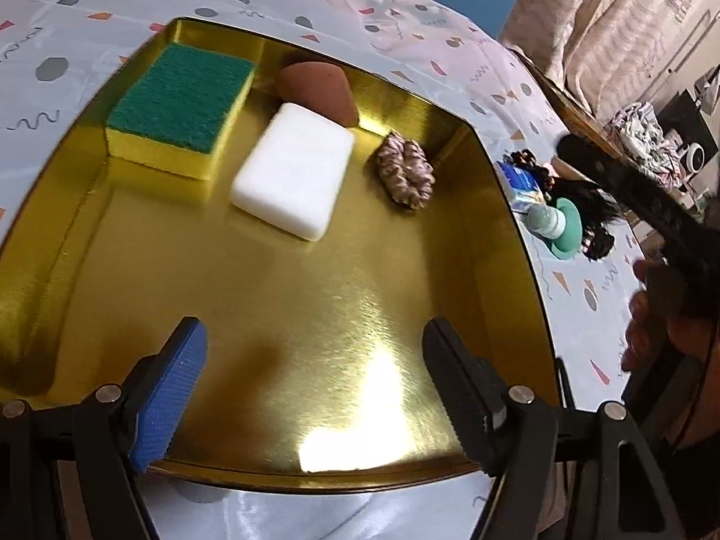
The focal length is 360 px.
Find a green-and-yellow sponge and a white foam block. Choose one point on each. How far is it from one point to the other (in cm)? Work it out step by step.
Green-and-yellow sponge: pixel (172, 123), depth ≈ 19.0 cm
White foam block: pixel (288, 181), depth ≈ 20.5 cm
Difference across the image ≈ 7.5 cm
Depth difference = 20.5 - 19.0 = 1.5 cm
Straight-line distance = √(difference across the image² + depth difference²) = √(7.5² + 1.5²) = 7.6 cm
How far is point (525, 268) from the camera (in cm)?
21.0
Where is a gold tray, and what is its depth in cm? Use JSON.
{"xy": [314, 393], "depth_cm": 16.3}
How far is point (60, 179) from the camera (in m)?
0.135
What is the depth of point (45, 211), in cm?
12.6
